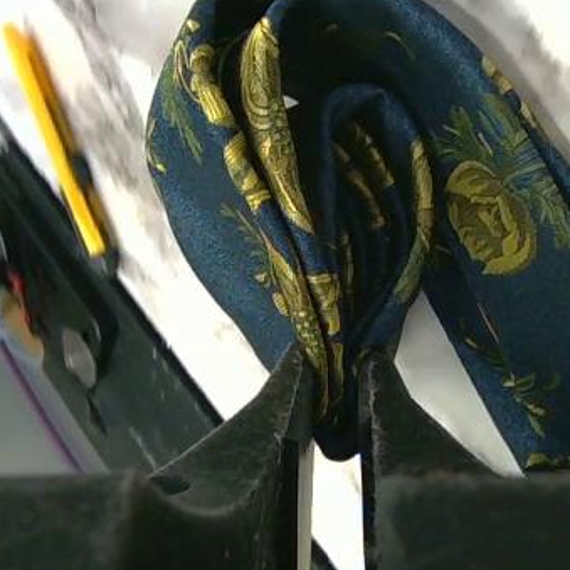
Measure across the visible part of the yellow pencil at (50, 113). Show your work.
True size ≈ 9.9 cm
Endpoints: (18, 28), (108, 267)
Size in pixels = √((108 − 18)² + (267 − 28)²) = 255 px
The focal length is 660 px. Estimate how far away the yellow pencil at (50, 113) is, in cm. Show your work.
Distance = focal length × true size / size in pixels = 660 × 9.9 / 255 = 25.6 cm
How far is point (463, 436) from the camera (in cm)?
17.5
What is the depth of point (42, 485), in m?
0.033
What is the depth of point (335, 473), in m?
0.221
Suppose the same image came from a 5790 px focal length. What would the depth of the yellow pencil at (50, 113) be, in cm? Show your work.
Distance = focal length × true size / size in pixels = 5790 × 9.9 / 255 = 224.8 cm
